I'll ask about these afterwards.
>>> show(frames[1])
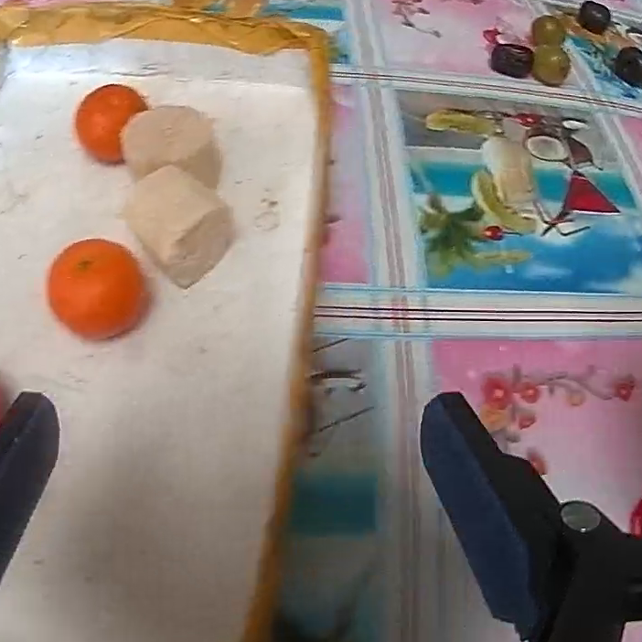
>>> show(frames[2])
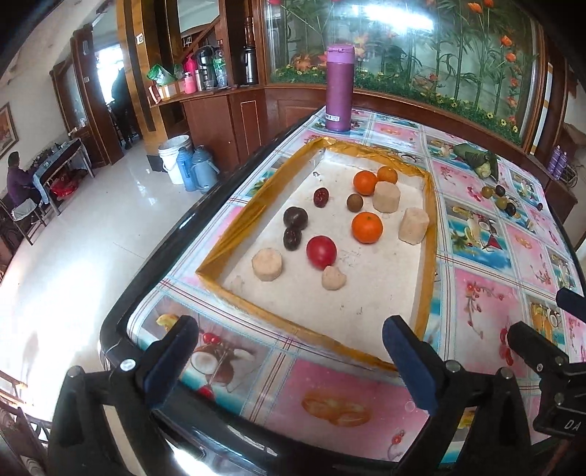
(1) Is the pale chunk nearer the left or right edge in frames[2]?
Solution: right
